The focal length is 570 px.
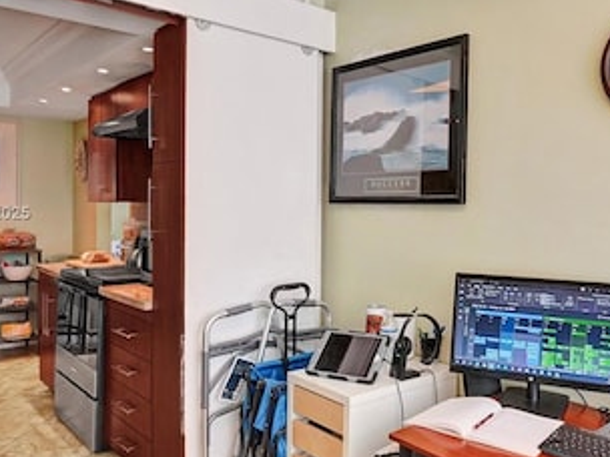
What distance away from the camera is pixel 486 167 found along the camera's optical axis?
2124mm

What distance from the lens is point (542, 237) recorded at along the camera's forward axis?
1928 millimetres

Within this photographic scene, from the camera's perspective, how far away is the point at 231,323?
8.65ft

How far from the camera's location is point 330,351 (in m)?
2.16

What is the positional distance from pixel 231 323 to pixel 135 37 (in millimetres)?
1528

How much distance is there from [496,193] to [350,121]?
0.90 meters

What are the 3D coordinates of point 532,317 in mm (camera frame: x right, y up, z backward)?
(758, -297, -1770)

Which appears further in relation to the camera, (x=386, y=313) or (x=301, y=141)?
(x=301, y=141)

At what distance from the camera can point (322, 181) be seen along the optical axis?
2.92m

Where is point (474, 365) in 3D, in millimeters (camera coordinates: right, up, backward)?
(592, -474, -1886)

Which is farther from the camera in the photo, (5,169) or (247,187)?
(5,169)

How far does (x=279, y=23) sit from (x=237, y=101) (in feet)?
1.41

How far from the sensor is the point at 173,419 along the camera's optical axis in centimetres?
283

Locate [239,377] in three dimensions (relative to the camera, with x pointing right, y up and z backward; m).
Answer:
(-0.25, -0.64, -2.57)

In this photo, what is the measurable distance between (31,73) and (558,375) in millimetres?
4251

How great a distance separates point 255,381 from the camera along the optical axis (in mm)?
2453

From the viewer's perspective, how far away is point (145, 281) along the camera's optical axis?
12.2 ft

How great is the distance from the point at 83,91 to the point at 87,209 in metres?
1.69

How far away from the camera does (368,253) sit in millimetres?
2682

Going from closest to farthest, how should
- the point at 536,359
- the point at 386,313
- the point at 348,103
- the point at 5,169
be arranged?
the point at 536,359 < the point at 386,313 < the point at 348,103 < the point at 5,169

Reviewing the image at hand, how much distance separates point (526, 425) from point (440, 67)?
4.72ft

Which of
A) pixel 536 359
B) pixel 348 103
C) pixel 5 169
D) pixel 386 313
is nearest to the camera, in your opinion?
pixel 536 359

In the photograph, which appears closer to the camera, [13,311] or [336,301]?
[336,301]
